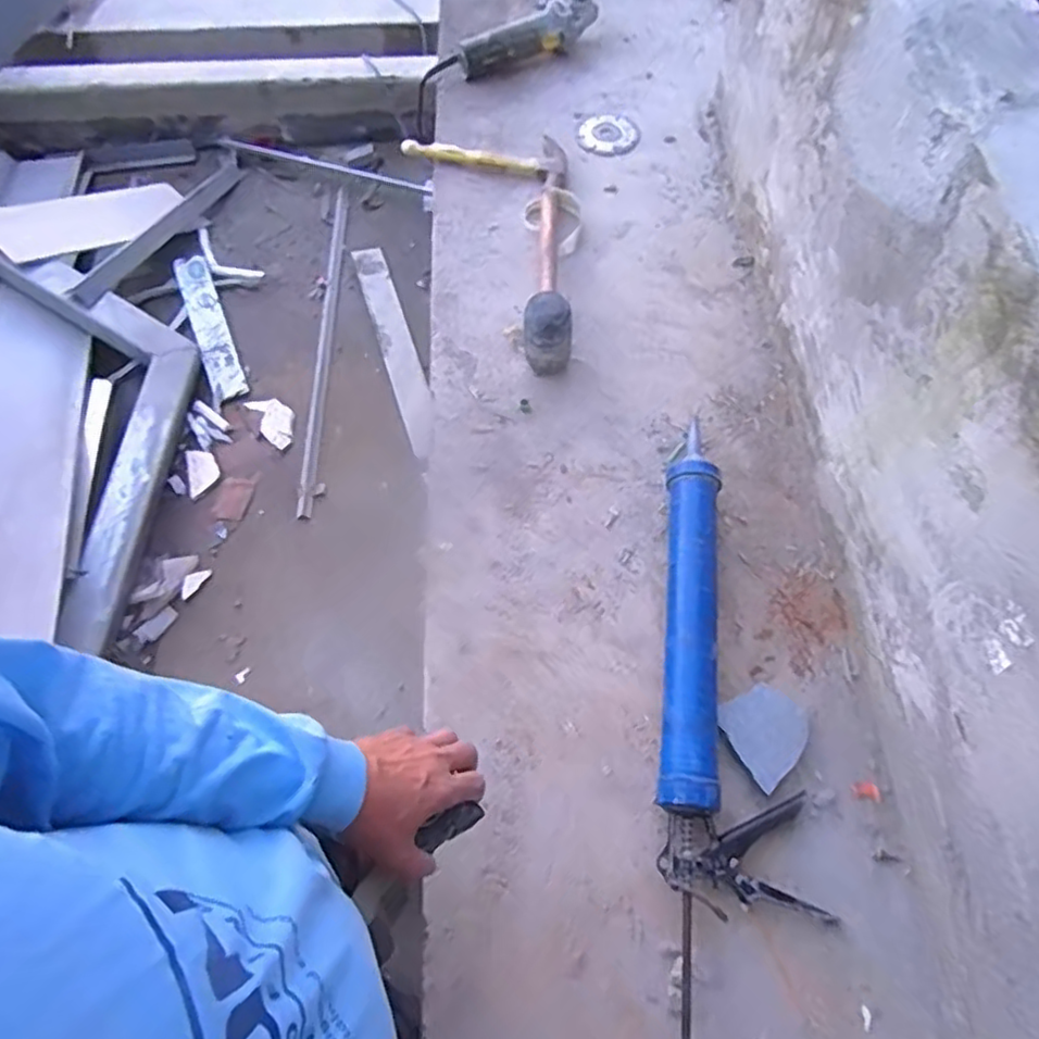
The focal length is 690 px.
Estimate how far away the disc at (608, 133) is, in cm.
113.5
